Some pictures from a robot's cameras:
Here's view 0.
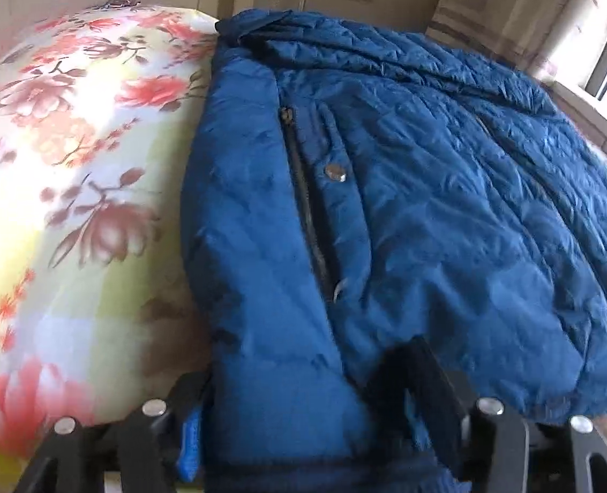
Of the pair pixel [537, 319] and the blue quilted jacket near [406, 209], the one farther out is the blue quilted jacket near [406, 209].
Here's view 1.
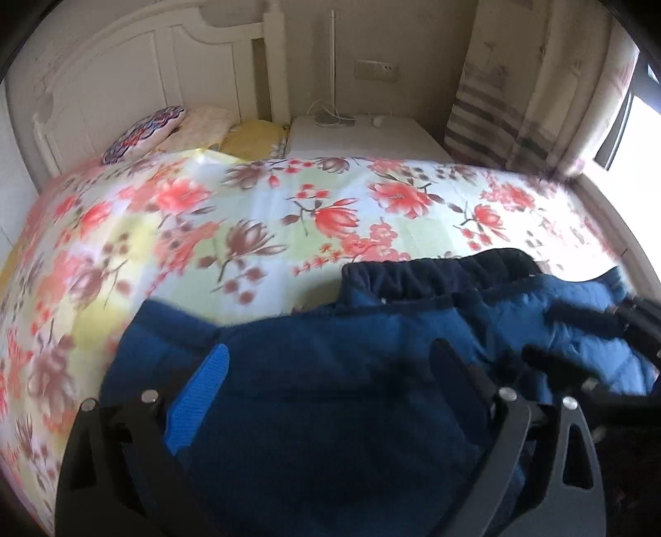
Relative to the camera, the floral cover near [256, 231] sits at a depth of 26.3 centimetres.
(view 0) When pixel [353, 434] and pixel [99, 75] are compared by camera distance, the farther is pixel [99, 75].
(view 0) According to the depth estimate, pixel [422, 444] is 9.2 centimetres from the camera.
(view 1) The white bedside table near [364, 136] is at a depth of 74.9 centimetres.
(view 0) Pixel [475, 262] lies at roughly 14.4 centimetres from the camera.
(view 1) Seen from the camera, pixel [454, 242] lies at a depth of 25.6 centimetres.
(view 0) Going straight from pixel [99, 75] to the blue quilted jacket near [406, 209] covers 31.5 centimetres.
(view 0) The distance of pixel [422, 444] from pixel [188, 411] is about 7.6 centimetres.
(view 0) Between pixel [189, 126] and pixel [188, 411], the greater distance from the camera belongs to pixel [189, 126].
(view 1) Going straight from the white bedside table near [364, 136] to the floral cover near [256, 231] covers 65.5 centimetres.
